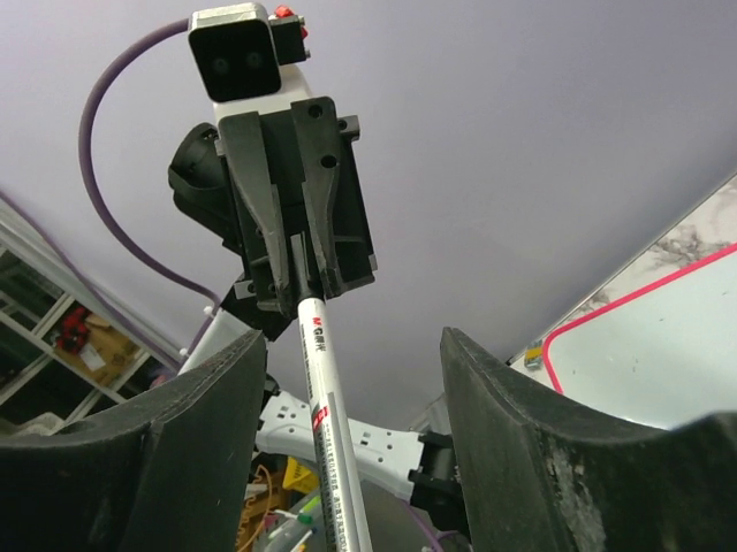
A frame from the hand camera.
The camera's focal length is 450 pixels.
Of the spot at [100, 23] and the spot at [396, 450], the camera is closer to the spot at [396, 450].
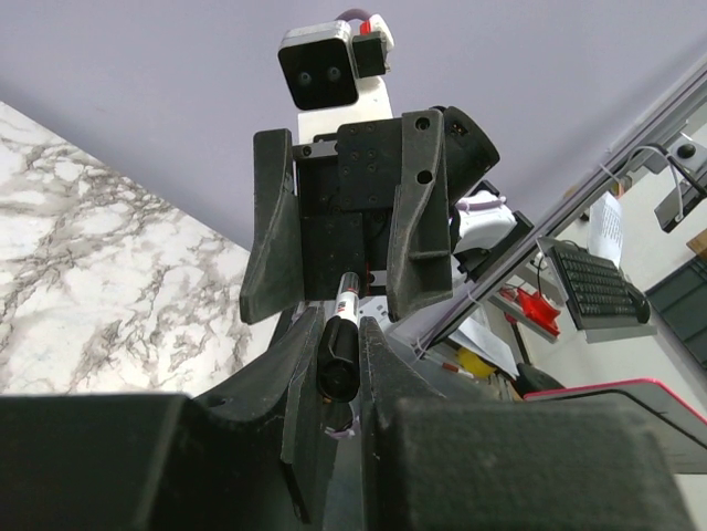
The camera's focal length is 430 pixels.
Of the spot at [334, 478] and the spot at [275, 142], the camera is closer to the spot at [275, 142].
